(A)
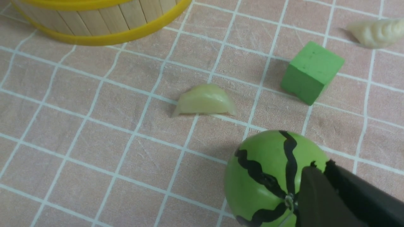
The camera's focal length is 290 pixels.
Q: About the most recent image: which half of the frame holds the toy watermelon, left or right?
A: right
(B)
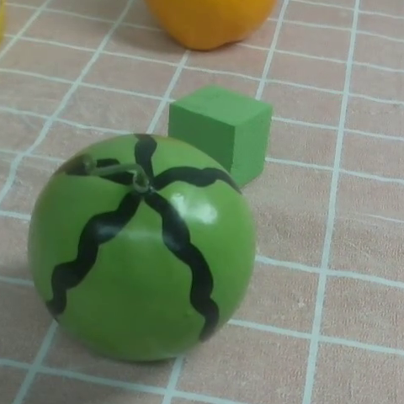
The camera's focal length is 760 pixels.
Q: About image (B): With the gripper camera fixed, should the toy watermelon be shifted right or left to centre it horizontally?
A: right
